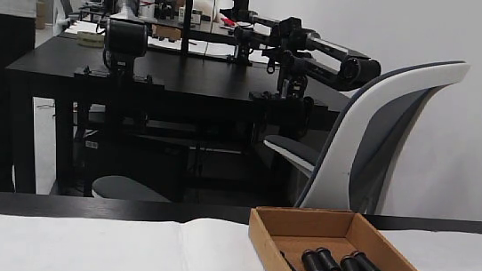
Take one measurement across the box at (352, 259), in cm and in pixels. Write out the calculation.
Physical span ≈ 16.5 cm
Opposite edges: (260, 259), (405, 259)
Span in the image = 405 - 260 = 145 px
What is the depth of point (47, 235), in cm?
49.2
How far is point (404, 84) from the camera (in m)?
0.609
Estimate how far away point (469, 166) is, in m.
1.123
